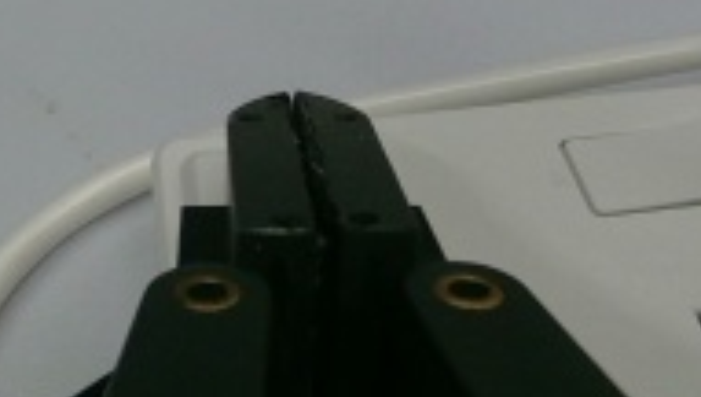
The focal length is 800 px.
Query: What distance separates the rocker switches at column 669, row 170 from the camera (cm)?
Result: 12.5 cm
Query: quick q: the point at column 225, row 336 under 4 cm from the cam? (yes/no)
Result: No
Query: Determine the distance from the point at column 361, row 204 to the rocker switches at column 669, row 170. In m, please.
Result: 0.063 m
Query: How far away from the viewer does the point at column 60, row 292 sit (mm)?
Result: 130 mm
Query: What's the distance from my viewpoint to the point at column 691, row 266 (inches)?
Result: 4.6 in
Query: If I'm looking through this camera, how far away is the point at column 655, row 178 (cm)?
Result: 12.4 cm
